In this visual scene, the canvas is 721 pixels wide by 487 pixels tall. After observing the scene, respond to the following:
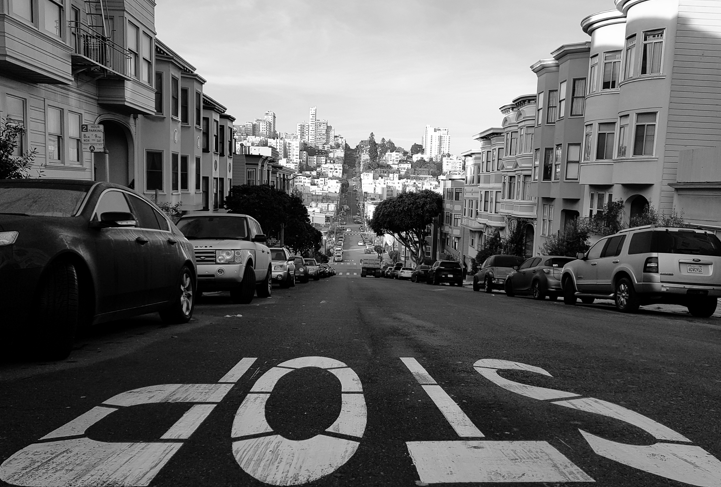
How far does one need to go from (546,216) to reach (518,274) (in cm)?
1542

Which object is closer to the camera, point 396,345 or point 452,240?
point 396,345

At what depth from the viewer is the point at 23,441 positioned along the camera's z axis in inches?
154

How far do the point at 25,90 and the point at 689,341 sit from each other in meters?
17.6

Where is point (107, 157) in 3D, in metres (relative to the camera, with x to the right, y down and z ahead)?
(-7.26, -2.46, 18.26)

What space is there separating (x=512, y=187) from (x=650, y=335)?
37606 mm

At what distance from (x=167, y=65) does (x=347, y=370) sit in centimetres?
2675

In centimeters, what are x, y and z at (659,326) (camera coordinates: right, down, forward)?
(497, 139, 1053)

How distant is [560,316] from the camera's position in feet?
40.0

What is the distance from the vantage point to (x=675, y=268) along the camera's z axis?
12.8 meters

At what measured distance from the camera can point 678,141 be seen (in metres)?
23.5

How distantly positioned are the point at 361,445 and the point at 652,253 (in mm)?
11024

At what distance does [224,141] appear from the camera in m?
49.6

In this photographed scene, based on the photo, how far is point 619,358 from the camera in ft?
23.1

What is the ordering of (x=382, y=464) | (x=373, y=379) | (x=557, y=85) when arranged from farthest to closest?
1. (x=557, y=85)
2. (x=373, y=379)
3. (x=382, y=464)

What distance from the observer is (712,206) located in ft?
65.8

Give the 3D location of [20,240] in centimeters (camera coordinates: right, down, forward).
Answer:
(-295, -2, 554)

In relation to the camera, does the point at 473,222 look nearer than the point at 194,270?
No

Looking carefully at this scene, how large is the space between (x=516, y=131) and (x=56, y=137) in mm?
33528

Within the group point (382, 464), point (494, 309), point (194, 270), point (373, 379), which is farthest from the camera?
point (494, 309)

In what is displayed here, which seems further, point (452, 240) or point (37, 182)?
point (452, 240)

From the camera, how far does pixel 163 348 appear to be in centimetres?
698

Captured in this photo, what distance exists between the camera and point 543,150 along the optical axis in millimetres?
34886
